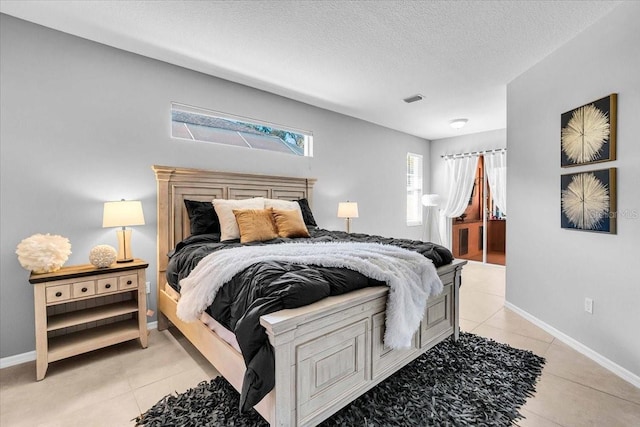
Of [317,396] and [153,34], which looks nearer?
[317,396]

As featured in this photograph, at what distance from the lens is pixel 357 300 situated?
1568 mm

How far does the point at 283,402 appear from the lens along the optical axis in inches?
51.3

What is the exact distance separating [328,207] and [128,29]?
303 centimetres

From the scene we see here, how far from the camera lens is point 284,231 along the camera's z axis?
2.95m

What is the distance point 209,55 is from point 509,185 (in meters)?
3.48

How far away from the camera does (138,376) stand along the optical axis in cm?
210

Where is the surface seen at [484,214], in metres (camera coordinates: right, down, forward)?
(3.16, 0.02, 5.80)

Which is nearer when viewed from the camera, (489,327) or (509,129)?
(489,327)

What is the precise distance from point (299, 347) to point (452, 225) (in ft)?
18.7

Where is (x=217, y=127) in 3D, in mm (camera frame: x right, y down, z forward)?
(-1165, -978, 3428)

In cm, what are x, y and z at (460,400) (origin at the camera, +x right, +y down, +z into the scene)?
(83, 111, 179)

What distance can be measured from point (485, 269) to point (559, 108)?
339 cm

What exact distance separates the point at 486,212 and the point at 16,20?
668 centimetres

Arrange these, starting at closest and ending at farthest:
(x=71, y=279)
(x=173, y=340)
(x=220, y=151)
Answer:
1. (x=71, y=279)
2. (x=173, y=340)
3. (x=220, y=151)

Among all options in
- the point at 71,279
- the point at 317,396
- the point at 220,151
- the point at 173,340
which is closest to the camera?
the point at 317,396

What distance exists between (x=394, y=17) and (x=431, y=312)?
224 centimetres

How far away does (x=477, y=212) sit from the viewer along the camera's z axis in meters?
5.99

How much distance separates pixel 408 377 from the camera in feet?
6.65

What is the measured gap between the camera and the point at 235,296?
161 centimetres

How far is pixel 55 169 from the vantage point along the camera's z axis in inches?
96.6

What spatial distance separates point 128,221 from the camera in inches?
96.8

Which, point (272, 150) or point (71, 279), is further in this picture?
point (272, 150)
